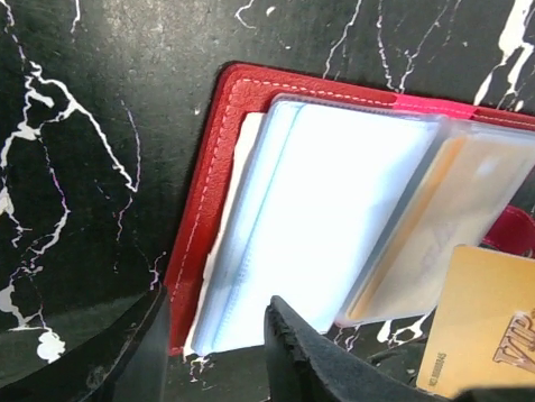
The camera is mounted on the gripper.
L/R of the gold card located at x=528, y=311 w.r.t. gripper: Right
